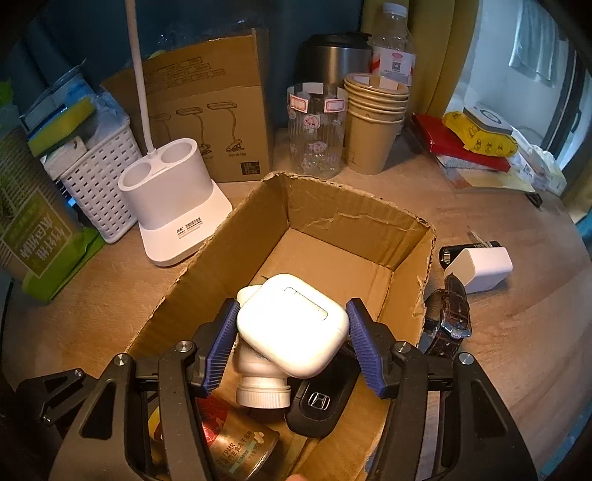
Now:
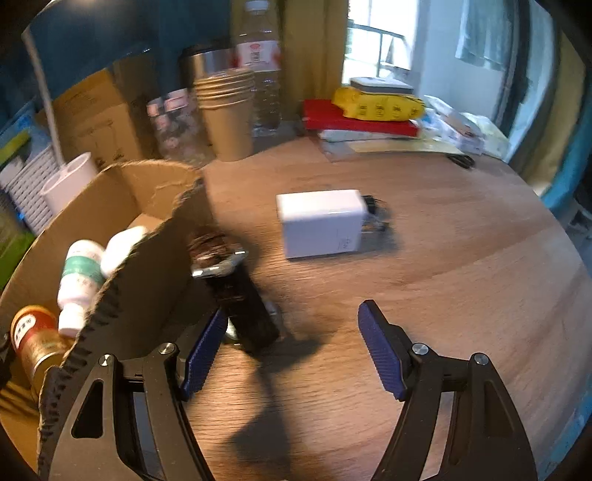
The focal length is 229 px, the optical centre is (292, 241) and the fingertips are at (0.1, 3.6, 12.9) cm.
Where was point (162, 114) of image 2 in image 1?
[314, 114]
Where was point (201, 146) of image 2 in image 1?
[340, 153]
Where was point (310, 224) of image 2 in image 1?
[486, 276]
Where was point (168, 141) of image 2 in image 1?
[314, 145]
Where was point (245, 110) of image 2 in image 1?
[396, 129]
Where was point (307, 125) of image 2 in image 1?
[431, 148]
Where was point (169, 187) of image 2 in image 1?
[367, 220]
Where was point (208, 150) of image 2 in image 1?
[341, 156]
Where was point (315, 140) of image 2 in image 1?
[431, 162]
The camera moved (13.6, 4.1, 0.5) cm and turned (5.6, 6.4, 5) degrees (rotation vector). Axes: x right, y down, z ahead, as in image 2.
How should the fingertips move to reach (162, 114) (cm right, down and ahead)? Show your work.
Match in image 1: (314, 114)
Lens distortion: too large to triangulate
Estimated depth ≈ 19.9 cm
Right of the camera ≈ -14.7 cm
Down from the camera ≈ -14.4 cm
From the fingertips = (right, down, depth) - fingertips = (-14.7, -14.4, 19.9) - (0.1, 3.6, 12.9) = (-14.8, -18.0, 7.0) cm
Would closing now pinch that exact spot? no
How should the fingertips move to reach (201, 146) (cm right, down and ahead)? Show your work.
Match in image 1: (340, 153)
Lens distortion: too large to triangulate
Estimated depth ≈ 25.8 cm
Right of the camera ≈ -11.7 cm
Down from the camera ≈ -12.2 cm
From the fingertips = (right, down, depth) - fingertips = (-11.7, -12.2, 25.8) - (0.1, 3.6, 12.9) = (-11.8, -15.8, 12.9) cm
Would closing now pinch that exact spot? no
